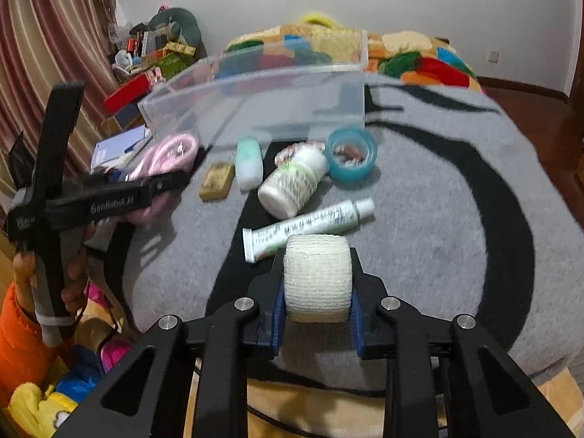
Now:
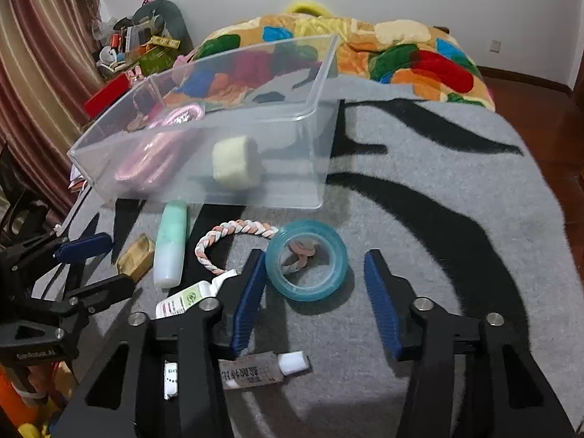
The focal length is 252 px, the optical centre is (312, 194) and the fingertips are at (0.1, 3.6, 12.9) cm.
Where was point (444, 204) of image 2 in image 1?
[446, 136]
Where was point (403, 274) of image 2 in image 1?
[424, 167]
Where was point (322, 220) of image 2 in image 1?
[364, 132]
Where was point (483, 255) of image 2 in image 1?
[477, 160]
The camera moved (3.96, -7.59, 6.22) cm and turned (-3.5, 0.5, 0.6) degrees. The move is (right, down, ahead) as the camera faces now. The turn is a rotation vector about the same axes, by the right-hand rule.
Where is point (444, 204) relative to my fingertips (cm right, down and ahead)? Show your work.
In image 1: (446, 136)
Lens distortion: too large to triangulate
Estimated depth ≈ 14.4 cm
Right of the camera ≈ 8.4 cm
Down from the camera ≈ 0.6 cm
Offset = (right, down, depth) − fingertips = (8.4, 0.6, 14.4) − (0.1, 3.6, 12.9) = (8.3, -3.0, 1.5) cm
Between the fingers? no
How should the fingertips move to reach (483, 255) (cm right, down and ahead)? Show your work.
In image 1: (477, 160)
Lens distortion: too large to triangulate
Estimated depth ≈ 11.5 cm
Right of the camera ≈ 9.6 cm
Down from the camera ≈ 3.5 cm
Offset = (right, down, depth) − fingertips = (9.6, 3.5, 11.5) − (0.1, 3.6, 12.9) = (9.5, -0.1, -1.4) cm
Between the fingers? no
